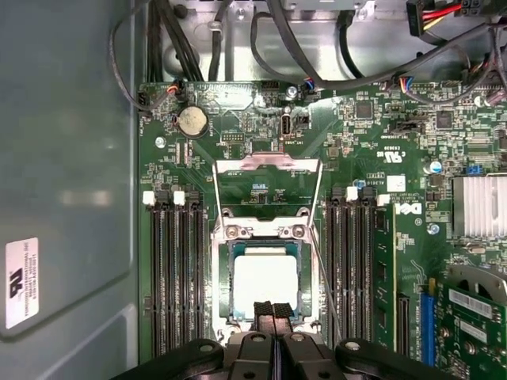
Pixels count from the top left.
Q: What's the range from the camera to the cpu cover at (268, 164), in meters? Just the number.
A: 0.223
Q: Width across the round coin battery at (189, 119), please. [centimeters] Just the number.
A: 2.3
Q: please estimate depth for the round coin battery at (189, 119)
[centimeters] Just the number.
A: 21.9
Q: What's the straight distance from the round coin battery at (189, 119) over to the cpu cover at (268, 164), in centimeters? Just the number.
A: 6.3
